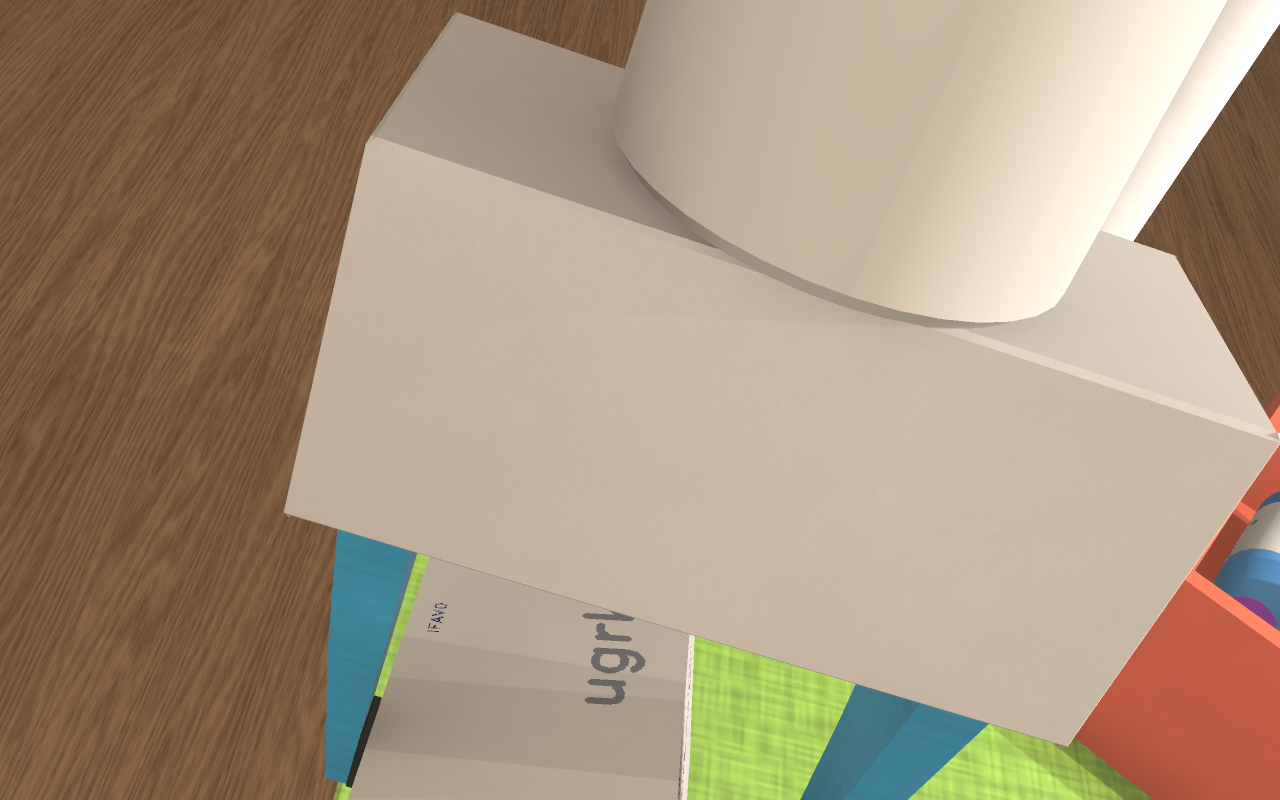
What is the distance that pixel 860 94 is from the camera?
15.5 cm

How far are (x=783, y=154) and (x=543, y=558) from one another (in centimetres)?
7.2

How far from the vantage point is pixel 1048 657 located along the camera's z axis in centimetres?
20.3

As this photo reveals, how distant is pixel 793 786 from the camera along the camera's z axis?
619 millimetres

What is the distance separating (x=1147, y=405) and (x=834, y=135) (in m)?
0.058

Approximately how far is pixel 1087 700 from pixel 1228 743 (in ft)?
1.576

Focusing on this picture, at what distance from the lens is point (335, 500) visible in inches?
7.81

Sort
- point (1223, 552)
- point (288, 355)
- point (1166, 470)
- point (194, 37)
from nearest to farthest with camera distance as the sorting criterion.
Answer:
point (1166, 470) → point (1223, 552) → point (288, 355) → point (194, 37)

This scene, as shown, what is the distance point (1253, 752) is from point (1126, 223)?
0.863ft

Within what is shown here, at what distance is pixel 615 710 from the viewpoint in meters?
0.265

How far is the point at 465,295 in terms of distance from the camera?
0.179 m

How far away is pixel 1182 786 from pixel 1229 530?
0.223 m

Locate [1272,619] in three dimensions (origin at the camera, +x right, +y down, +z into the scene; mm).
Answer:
(334, 116, 723)

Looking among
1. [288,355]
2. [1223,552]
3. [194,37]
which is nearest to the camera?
[1223,552]

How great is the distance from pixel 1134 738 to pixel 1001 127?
1.888 ft

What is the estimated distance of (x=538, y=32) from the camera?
110.99 inches

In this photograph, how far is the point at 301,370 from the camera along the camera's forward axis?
1978mm

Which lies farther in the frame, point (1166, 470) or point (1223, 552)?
point (1223, 552)

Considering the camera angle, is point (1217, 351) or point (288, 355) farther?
point (288, 355)

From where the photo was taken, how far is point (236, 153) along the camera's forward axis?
2281mm

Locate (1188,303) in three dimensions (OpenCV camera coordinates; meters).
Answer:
(0.084, -0.015, 0.210)

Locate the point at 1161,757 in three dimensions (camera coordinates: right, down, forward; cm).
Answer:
(24.9, 17.1, 65.5)
